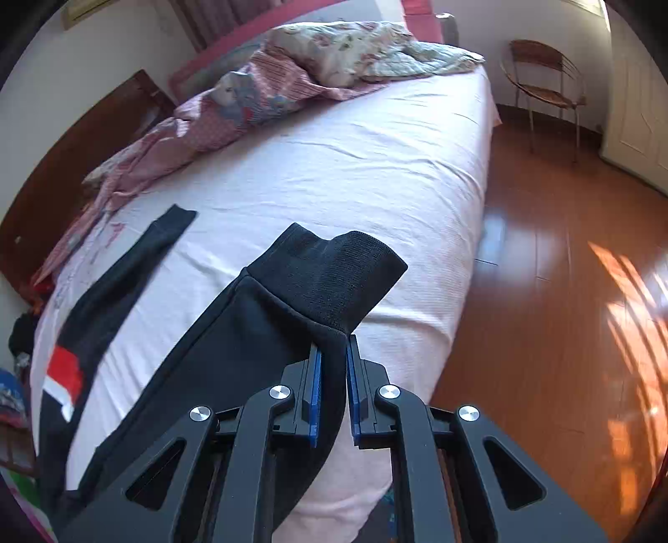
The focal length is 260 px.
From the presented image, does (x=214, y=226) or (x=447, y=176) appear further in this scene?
(x=214, y=226)

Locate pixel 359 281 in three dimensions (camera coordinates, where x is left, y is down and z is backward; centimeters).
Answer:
(-1.3, 0.1, -14.0)

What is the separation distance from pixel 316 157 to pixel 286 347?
28.3 cm

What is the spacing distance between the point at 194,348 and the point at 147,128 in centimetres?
219.6

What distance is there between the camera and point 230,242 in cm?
28.3

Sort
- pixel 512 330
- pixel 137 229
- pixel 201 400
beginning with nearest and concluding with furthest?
pixel 201 400 → pixel 137 229 → pixel 512 330

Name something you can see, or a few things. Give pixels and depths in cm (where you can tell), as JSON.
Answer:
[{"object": "crumpled pink floral quilt", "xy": [259, 92], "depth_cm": 44.0}, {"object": "round chair", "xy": [542, 79]}, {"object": "white sheet", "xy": [355, 158], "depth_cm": 30.4}, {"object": "wood floor", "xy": [563, 292]}]

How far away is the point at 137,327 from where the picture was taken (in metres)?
0.261

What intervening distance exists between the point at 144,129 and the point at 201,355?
7.223ft

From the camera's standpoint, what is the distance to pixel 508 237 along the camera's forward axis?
736 millimetres

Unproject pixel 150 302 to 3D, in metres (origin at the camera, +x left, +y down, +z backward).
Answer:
(0.248, 0.030, -0.280)

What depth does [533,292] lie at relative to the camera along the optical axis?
2.009ft

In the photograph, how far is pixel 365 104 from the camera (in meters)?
0.402

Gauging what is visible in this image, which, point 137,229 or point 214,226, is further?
point 137,229

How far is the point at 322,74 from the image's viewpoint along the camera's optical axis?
0.445 m

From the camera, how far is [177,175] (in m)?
0.566

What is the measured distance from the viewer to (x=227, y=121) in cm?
50.2

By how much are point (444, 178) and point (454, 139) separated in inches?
3.92
